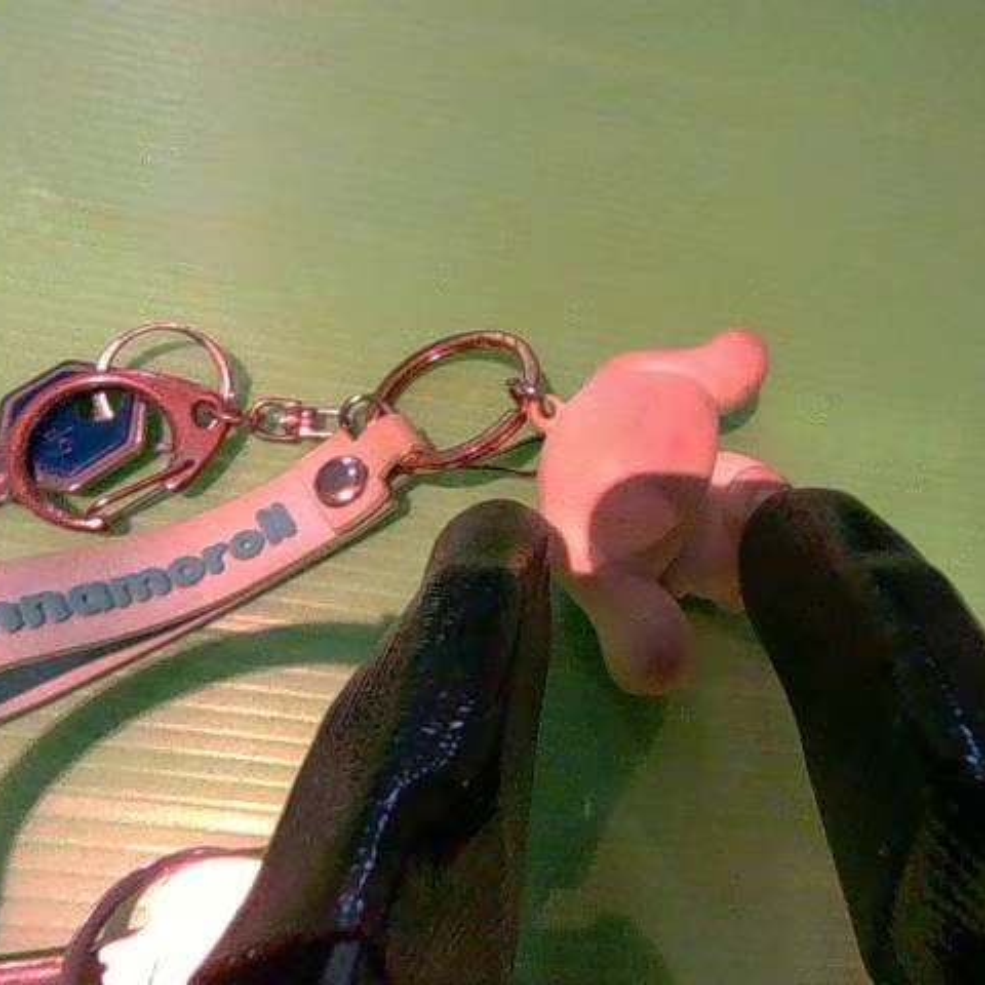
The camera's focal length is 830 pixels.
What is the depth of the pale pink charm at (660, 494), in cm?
11.6
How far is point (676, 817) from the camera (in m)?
0.10
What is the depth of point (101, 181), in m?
0.14
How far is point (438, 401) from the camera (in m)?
0.13
